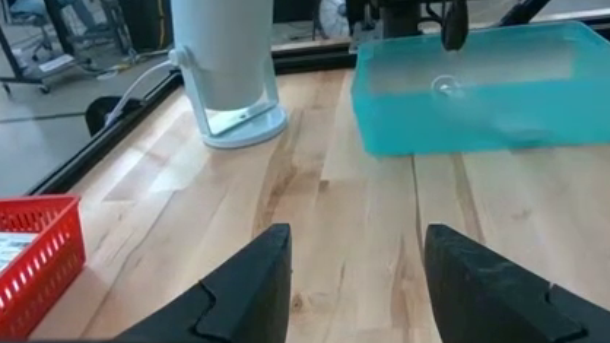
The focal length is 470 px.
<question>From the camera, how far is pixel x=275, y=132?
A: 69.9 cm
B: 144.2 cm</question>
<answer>A</answer>
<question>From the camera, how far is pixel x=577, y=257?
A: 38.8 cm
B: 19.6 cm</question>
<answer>A</answer>
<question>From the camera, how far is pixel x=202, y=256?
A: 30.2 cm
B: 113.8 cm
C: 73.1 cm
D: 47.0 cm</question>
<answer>D</answer>
